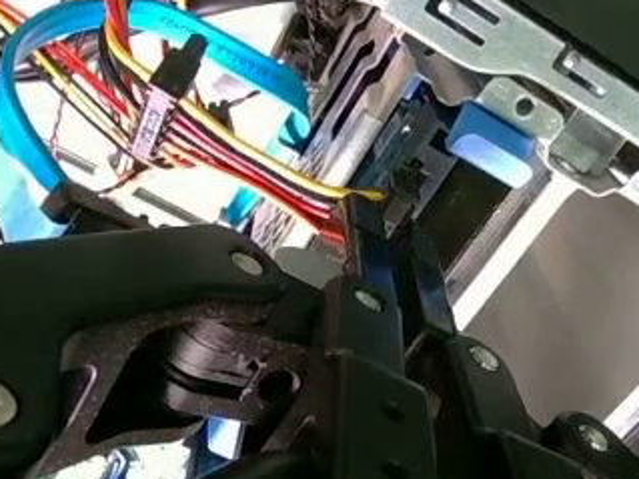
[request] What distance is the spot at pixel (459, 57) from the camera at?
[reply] ~13.9 centimeters.
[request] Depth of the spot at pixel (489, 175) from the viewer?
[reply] ~16.5 centimeters.
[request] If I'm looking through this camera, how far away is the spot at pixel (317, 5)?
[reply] ~25.5 centimeters.
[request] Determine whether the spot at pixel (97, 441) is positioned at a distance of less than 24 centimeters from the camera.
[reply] Yes.
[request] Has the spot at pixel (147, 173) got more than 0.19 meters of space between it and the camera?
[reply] Yes.
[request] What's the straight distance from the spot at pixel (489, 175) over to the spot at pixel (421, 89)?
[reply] ~2.2 centimeters.
